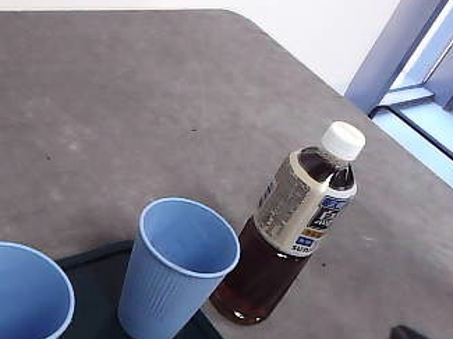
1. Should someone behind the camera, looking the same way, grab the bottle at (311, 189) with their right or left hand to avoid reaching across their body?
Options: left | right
right
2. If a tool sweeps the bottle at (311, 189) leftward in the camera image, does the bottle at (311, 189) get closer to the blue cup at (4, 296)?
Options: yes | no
yes
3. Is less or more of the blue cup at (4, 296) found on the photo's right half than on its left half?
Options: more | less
less
